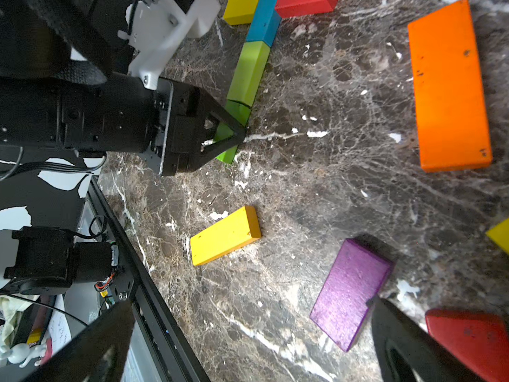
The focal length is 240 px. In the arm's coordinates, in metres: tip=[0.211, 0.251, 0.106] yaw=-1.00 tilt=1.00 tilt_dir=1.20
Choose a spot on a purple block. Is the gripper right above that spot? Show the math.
Purple block: pixel (349, 292)
Where the gripper would land: (334, 289)
Offset right in the image ≈ 0.009 m
Offset up in the image ≈ -0.001 m
Image right, in the arm's axes = (cos(yaw), sin(yaw)) = (cos(-1.00), sin(-1.00)) = (0.540, -0.841)
Image up, in the arm's axes = (-sin(yaw), cos(yaw)) = (0.841, 0.540)
Move = offset right * image right + offset up * image up = 0.009 * (0.540, -0.841) + (-0.001) * (0.841, 0.540) = (0.004, -0.008) m
New position = tip + move = (0.211, 0.251) + (0.004, -0.008) = (0.215, 0.243) m
Distance to move = sqrt(0.004^2 + (-0.008)^2) = 0.009 m
Lined up (within 0.02 m)? 0.009 < 0.02, so yes
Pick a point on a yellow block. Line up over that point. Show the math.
Yellow block: pixel (244, 5)
Where the gripper would land: (334, 289)
Offset right in the image ≈ -0.075 m
Offset up in the image ≈ 0.277 m
Image right, in the arm's axes = (cos(yaw), sin(yaw)) = (cos(-1.00), sin(-1.00)) = (0.540, -0.841)
Image up, in the arm's axes = (-sin(yaw), cos(yaw)) = (0.841, 0.540)
Move = offset right * image right + offset up * image up = -0.075 * (0.540, -0.841) + 0.277 * (0.841, 0.540) = (0.192, 0.213) m
New position = tip + move = (0.211, 0.251) + (0.192, 0.213) = (0.403, 0.464) m
Distance to move = sqrt(0.192^2 + 0.213^2) = 0.287 m
Lined up already (within 0.02 m)? 0.287 >= 0.02, so no
